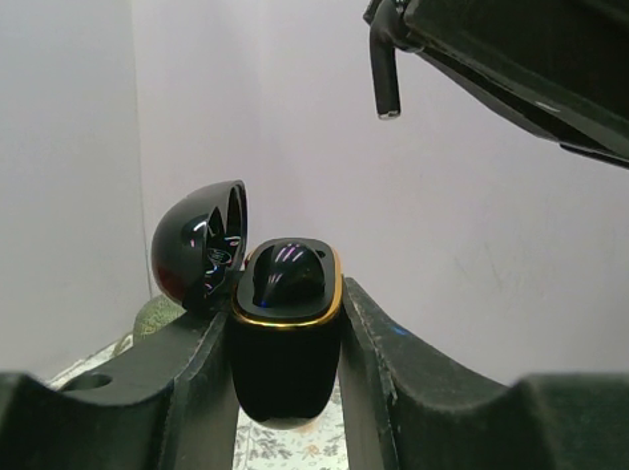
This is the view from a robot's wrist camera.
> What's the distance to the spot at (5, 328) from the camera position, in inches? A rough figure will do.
28 in.
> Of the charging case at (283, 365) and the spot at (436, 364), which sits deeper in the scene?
the charging case at (283, 365)
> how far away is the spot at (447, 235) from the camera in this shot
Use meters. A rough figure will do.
The spot at (447, 235) sits about 0.70 m away.
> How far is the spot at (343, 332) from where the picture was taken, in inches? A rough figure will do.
4 in.
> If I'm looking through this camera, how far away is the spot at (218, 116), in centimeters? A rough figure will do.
79 cm from the camera.
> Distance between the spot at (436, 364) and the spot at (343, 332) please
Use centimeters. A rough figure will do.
Straight line: 2 cm.
